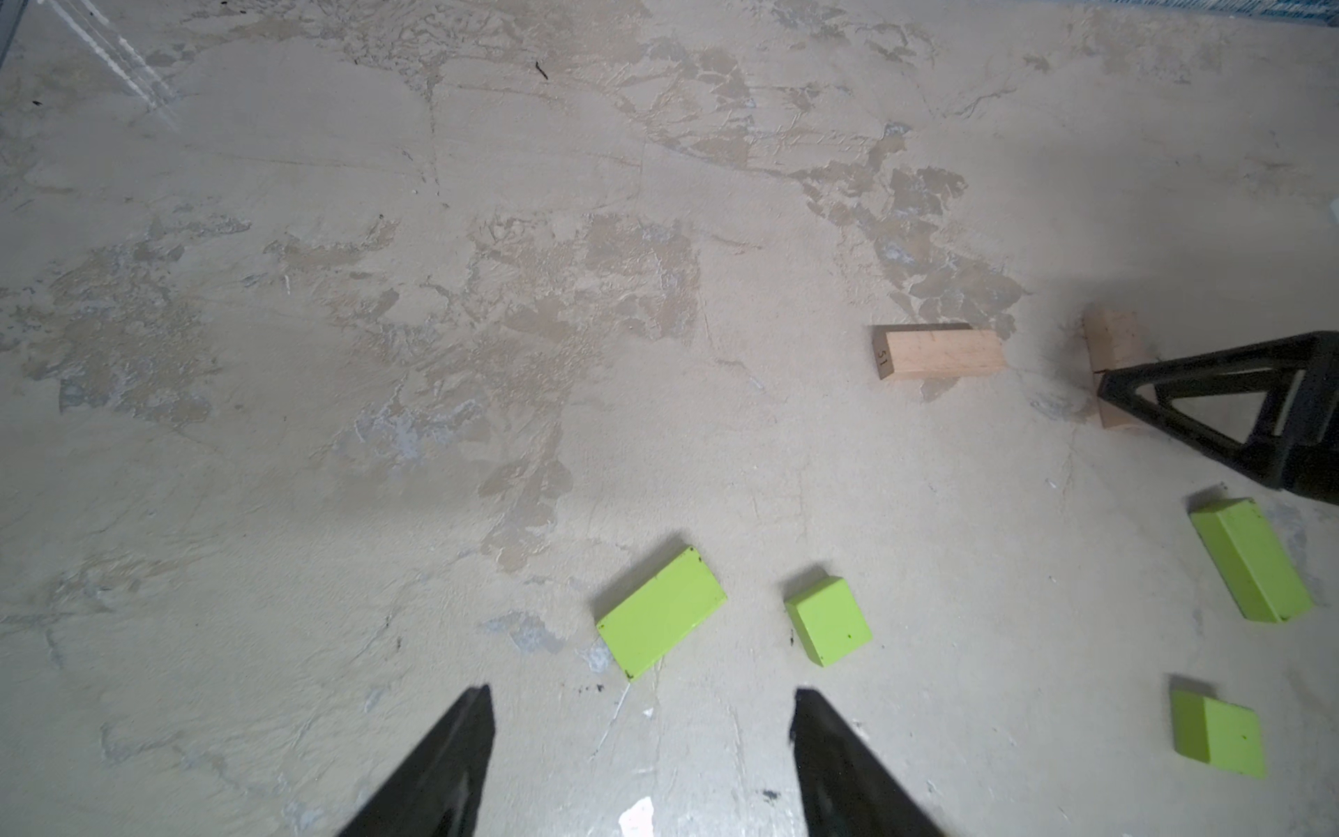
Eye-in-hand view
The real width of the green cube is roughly 0.034 metres.
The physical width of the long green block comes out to 0.031 metres.
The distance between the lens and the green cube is 0.235 metres.
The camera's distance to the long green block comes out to 0.229 metres.
